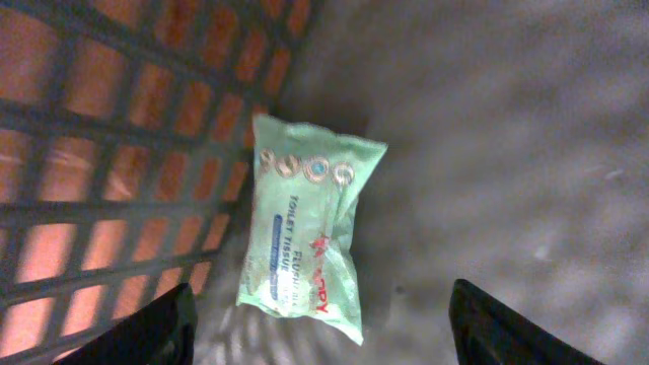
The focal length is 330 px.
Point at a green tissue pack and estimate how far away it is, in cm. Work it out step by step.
Location: (308, 238)
Opposite edges: (296, 318), (321, 127)
Span in pixels = √((321 − 296)² + (318 − 127)²) = 193 px
True span ≈ 10.4 cm
Distance = focal length × true span / span in pixels = 330 × 10.4 / 193 = 17.8 cm
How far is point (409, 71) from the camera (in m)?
0.187
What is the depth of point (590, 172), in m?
0.154
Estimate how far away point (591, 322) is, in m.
0.155
